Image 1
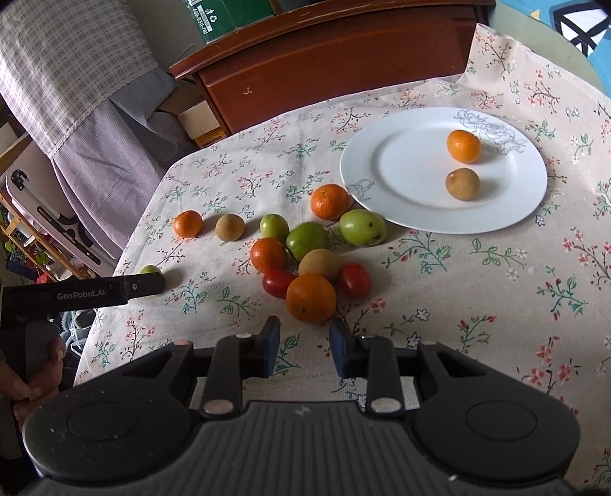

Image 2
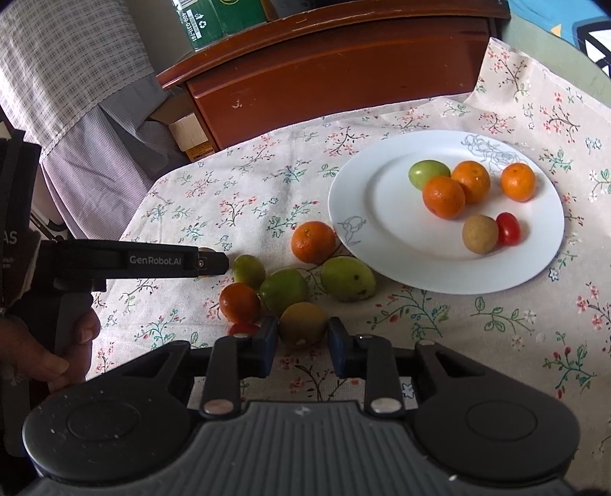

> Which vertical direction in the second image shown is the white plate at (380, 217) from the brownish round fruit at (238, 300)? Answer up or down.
up
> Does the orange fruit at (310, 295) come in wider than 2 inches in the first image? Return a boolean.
false
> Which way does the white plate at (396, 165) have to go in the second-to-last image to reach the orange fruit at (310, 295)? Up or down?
down
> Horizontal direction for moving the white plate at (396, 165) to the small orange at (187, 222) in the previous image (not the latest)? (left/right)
left
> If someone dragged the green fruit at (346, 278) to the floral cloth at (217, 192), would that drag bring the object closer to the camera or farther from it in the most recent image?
farther
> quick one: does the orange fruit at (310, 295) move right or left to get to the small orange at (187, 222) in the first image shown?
left
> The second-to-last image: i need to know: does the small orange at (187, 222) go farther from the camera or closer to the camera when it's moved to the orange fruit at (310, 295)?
closer
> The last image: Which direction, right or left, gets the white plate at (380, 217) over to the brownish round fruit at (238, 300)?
left
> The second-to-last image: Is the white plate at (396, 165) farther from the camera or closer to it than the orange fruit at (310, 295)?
farther
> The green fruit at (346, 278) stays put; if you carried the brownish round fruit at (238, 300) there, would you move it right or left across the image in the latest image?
right
